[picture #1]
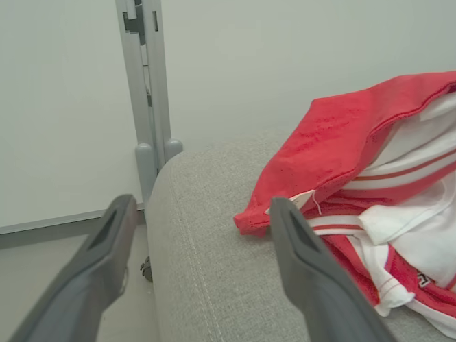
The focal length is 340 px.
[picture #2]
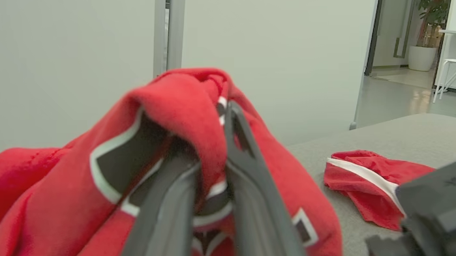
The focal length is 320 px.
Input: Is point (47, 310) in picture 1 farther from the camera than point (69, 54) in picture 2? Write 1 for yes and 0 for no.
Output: 0
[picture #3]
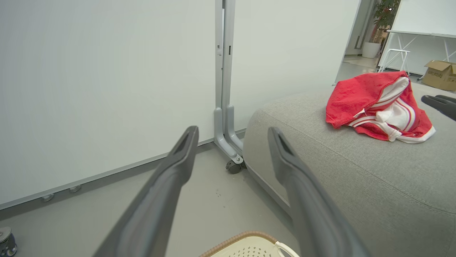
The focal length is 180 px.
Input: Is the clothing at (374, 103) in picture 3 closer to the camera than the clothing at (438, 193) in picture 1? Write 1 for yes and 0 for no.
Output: 0
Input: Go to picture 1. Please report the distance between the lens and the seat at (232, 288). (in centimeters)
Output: 27.6 cm
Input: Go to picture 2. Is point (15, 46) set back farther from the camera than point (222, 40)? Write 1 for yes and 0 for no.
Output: 0
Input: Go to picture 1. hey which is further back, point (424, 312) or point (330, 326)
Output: point (424, 312)
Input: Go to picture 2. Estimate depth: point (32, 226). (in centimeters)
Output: 9.2 cm
